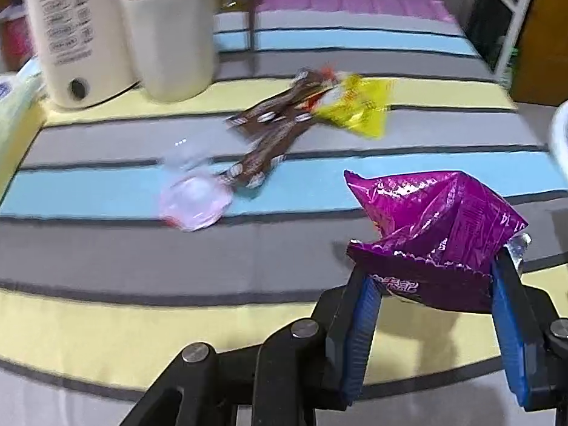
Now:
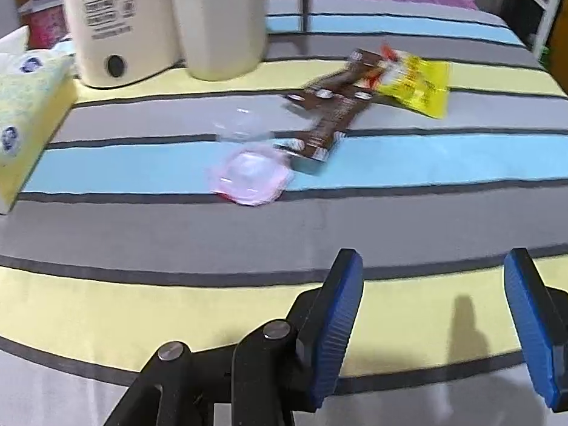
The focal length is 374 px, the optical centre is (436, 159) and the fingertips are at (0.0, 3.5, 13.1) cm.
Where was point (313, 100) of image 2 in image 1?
[255, 124]
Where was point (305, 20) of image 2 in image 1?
[253, 40]
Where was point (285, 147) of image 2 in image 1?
[225, 172]
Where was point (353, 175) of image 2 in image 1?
[289, 199]
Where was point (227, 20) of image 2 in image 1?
[176, 46]
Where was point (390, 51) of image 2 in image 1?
[331, 72]
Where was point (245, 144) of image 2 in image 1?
[189, 170]
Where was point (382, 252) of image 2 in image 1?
[312, 276]
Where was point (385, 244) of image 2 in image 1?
[316, 268]
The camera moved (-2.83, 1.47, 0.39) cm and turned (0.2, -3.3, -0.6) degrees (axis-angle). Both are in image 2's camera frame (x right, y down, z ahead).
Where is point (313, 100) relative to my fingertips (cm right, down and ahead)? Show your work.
Match in image 1: (255, 124)
Lens distortion: too large to triangulate
Depth ≈ 24.3 cm
Right of the camera ≈ -8.4 cm
Down from the camera ≈ -4.0 cm
Offset = (right, down, depth) − fingertips = (-8.4, -4.0, 24.3) − (0.0, 3.5, 13.1) = (-8.4, -7.5, 11.2) cm
If I closed now, would that point be between the fingertips? no
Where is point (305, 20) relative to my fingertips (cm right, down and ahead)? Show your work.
Match in image 1: (253, 40)
Lens distortion: too large to triangulate
Depth ≈ 28.0 cm
Right of the camera ≈ -10.8 cm
Down from the camera ≈ -11.4 cm
Offset = (right, down, depth) − fingertips = (-10.8, -11.4, 28.0) − (0.0, 3.5, 13.1) = (-10.8, -14.9, 14.9) cm
If I closed now, would that point be between the fingertips? no
